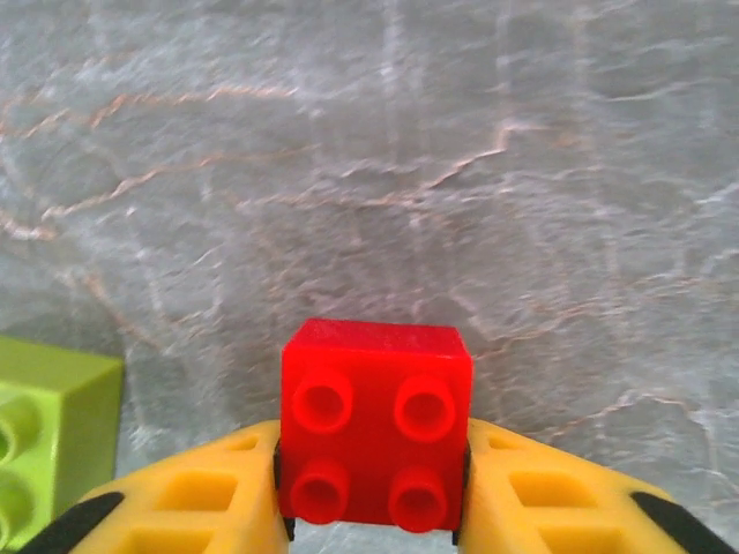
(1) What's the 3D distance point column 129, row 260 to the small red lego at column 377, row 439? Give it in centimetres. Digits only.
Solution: 6.2
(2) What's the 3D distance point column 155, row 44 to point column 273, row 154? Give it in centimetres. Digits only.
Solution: 3.1
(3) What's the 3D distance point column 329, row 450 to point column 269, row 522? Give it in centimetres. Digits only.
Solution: 1.4
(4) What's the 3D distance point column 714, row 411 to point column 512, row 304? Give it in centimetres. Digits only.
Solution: 4.7
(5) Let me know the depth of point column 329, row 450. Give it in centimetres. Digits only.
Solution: 7.6
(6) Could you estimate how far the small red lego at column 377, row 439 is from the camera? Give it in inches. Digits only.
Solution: 3.0
